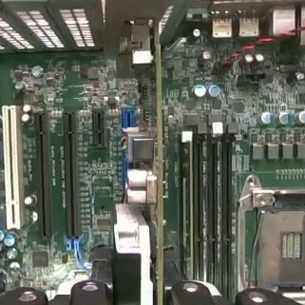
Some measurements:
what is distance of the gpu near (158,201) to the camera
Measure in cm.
Around 13 cm

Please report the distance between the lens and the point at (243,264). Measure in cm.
Around 28 cm

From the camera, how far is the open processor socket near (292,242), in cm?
Around 28 cm

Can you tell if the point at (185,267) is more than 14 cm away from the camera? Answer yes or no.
Yes

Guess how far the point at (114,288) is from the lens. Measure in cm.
Around 12 cm

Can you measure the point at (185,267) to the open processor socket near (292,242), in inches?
Around 3 in

